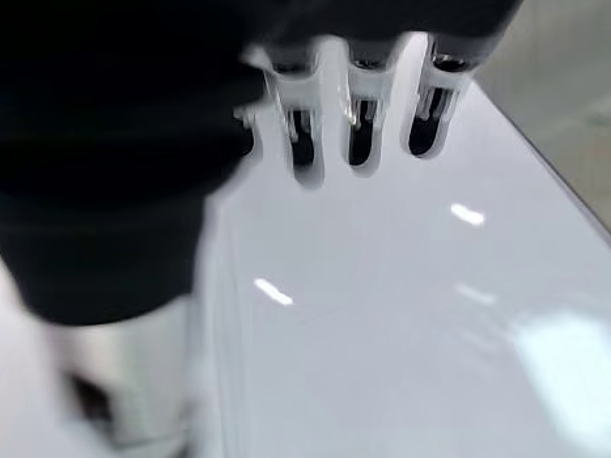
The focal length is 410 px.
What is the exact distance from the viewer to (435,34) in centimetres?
7.4

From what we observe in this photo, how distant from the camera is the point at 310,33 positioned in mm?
76

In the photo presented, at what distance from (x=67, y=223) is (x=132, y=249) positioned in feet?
0.04

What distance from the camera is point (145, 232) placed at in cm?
6.8

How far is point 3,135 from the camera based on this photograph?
54mm

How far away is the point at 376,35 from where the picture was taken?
7.5 cm

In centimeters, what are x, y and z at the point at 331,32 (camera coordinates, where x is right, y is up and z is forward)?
(0.5, 3.5, 7.6)

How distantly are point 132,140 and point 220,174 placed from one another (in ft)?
0.04

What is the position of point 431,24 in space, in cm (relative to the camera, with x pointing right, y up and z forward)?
(2.1, 3.3, 7.0)

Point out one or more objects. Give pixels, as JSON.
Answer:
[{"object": "glossy white panel", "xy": [478, 373]}]

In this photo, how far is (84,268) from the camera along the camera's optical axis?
7.2 cm

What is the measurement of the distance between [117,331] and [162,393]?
73mm

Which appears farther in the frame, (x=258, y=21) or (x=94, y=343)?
(x=94, y=343)

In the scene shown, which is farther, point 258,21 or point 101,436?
point 101,436

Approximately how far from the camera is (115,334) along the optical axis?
0.10 m

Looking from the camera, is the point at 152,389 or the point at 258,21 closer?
the point at 258,21

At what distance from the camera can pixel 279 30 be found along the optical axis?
6.8 cm

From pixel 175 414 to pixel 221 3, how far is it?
161 millimetres
